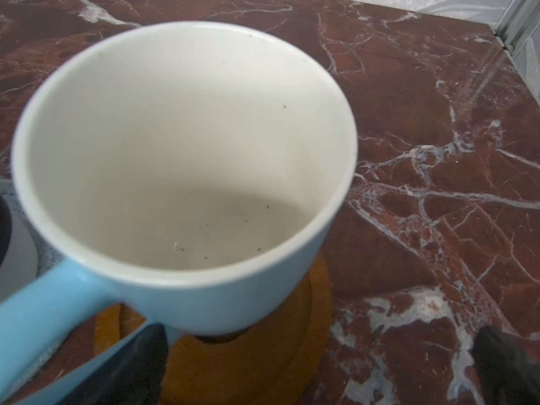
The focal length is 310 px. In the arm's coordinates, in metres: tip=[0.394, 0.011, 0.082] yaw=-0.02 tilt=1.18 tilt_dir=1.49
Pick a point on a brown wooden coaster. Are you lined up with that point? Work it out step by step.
Brown wooden coaster: pixel (248, 361)
Spot straight below the gripper: (297, 375)
Gap right in the image ≈ -0.022 m
Gap up in the image ≈ 0.005 m
Image right, in the arm's axes = (cos(yaw), sin(yaw)) = (cos(-0.02), sin(-0.02)) = (1.000, -0.020)
Image up, in the arm's axes = (-sin(yaw), cos(yaw)) = (0.020, 1.000)
Move = gap right × image right + gap up × image up = -0.022 × (1.000, -0.020) + 0.005 × (0.020, 1.000) = (-0.022, 0.005) m
Target = tip + move = (0.394, 0.011) + (-0.022, 0.005) = (0.372, 0.016) m
Distance to move = √((-0.022)² + 0.005²) = 0.023 m
Lined up (within 0.02 m)? 0.023 ≥ 0.02, so no
